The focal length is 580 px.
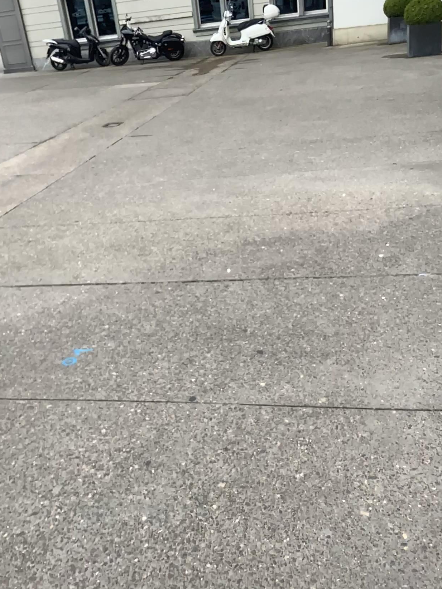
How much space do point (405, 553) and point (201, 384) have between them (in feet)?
3.66

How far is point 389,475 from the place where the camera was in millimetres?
1944

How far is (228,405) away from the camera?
7.84ft

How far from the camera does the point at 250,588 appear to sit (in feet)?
5.42

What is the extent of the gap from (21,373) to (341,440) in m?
1.59

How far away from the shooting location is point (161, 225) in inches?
175

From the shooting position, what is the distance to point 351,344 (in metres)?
2.67

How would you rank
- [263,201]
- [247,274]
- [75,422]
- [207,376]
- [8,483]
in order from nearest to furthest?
[8,483] < [75,422] < [207,376] < [247,274] < [263,201]

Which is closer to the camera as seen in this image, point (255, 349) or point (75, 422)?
point (75, 422)

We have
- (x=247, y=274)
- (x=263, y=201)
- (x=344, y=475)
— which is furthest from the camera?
(x=263, y=201)

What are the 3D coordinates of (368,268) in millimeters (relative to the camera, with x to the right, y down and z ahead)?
(850, -147, 3320)

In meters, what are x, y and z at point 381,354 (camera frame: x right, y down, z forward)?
(0.71, 0.27, 2.56)

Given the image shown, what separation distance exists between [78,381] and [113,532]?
0.93m

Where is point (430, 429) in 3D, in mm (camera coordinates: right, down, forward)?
(756, 490, 2097)

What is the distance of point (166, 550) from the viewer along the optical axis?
1803mm

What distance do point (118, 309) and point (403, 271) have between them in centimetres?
162

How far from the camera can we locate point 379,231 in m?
3.82

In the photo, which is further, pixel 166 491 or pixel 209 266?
pixel 209 266

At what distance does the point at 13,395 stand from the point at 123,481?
2.86 feet

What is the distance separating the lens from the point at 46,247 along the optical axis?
172 inches

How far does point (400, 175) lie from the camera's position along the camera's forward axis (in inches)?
192

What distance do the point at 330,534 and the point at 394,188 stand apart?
340cm

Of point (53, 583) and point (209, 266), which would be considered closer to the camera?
point (53, 583)
